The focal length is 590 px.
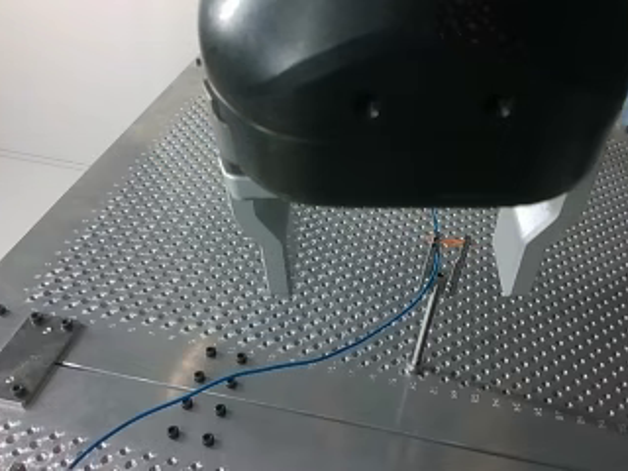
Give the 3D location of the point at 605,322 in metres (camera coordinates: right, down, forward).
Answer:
(0.326, 0.098, 0.647)

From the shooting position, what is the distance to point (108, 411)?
0.525 meters

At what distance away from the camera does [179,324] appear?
23.89 inches

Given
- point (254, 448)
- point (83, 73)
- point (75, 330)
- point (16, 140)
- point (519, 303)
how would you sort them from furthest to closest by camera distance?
point (16, 140)
point (83, 73)
point (519, 303)
point (75, 330)
point (254, 448)

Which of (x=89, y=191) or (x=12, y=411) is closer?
(x=12, y=411)

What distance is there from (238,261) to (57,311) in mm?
189

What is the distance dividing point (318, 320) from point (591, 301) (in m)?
0.321

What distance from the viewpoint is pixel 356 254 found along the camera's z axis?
0.712m

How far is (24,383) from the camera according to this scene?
53.6 cm

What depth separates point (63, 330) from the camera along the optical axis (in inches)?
23.04

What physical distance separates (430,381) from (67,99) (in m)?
1.609

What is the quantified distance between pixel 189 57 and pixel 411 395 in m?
1.345

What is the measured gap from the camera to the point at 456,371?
1.903 feet

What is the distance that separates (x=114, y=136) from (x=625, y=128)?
1440mm

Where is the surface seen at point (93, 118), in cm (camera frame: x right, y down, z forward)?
(-66.0, -35.0, 185.9)

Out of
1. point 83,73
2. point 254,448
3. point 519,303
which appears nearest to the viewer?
point 254,448

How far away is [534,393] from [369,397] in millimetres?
163

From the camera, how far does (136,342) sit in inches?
23.03

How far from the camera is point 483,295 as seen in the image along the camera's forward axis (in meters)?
0.669

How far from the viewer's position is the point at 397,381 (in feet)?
1.858

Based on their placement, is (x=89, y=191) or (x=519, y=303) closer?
(x=519, y=303)

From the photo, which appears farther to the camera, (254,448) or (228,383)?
(228,383)

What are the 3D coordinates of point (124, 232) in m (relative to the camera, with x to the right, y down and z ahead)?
(-0.220, -0.003, 0.712)
